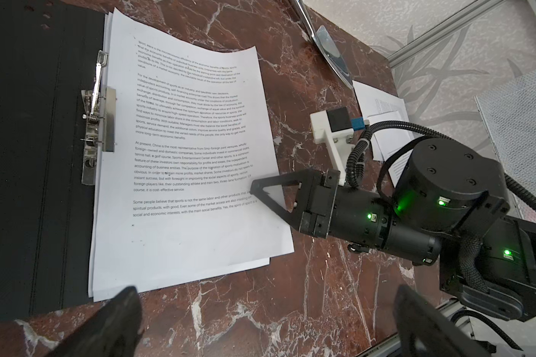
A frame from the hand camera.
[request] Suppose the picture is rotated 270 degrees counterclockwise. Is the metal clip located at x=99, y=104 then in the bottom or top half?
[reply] top
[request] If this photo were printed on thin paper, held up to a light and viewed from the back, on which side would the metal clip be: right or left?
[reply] right
